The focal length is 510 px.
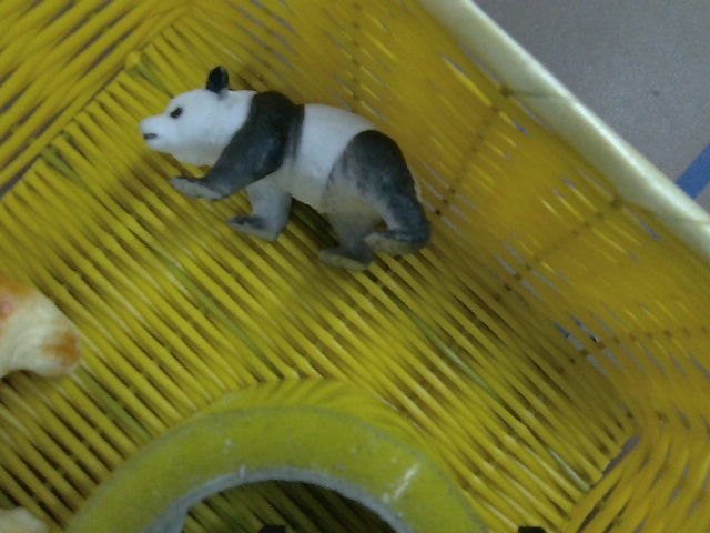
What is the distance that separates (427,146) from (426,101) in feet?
0.057

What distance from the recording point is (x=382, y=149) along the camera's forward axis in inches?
5.90

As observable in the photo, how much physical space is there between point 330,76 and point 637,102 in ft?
0.411

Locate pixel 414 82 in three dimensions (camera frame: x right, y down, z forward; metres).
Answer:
(0.016, -0.050, 0.140)

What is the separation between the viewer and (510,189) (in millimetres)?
146

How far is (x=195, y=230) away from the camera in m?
0.184

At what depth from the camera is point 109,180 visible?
7.26 inches

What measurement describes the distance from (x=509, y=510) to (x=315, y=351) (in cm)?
8.7

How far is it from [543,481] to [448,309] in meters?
0.068

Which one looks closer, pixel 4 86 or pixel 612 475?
pixel 4 86

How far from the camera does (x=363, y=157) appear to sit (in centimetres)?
14.9

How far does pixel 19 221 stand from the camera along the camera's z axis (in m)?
0.181

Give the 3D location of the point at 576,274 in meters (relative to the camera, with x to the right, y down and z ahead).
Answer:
(0.067, 0.003, 0.154)

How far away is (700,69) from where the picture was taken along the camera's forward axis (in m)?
0.205

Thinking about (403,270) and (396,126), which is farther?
(403,270)

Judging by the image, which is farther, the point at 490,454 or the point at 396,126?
the point at 490,454

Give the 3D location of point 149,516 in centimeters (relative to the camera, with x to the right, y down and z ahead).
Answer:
(-5.0, 6.1, 12.4)

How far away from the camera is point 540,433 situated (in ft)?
0.595

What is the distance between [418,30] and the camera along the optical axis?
12.6 cm

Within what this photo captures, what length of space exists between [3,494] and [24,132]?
0.399 feet

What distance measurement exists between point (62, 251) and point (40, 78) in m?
0.058
